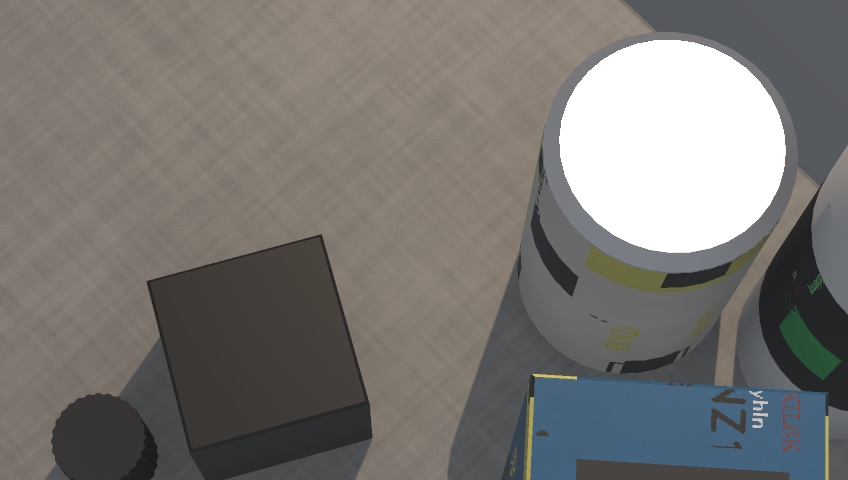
Is the can seen at <651, 198> more remote from the camera than the cap seen at <103, 441>?
1. Yes
2. No
2
Tell me the distance from the viewpoint to the block seen at <261, 359>.
1. 269.3 centimetres
2. 157.4 centimetres
3. 92.0 centimetres
4. 53.8 centimetres
4
From the camera, how far is the point at <109, 352>?
1. 122.5 centimetres
2. 59.2 centimetres
3. 253.6 centimetres
4. 28.6 centimetres
2
The point at <663, 219> or the point at <350, 154>: which one is farther away from the camera?
1. the point at <350, 154>
2. the point at <663, 219>
1
Distance from camera to the point at <541, 384>: does it exceed 20 centimetres?
1. No
2. Yes
2
